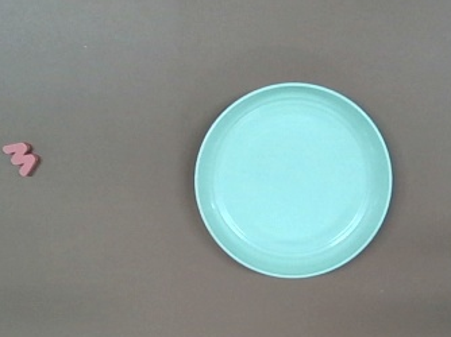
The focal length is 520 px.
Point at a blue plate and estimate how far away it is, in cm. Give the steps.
Pixel: (292, 169)
Endpoints: (195, 179), (390, 179)
Size in pixels = 390 - 195 = 195 px
True size ~ 19.7 cm
Distance = focal length * true size / size in pixels = 520 * 19.7 / 195 = 52.5 cm
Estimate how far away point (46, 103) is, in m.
0.535
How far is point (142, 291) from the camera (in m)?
0.587
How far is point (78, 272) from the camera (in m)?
0.582
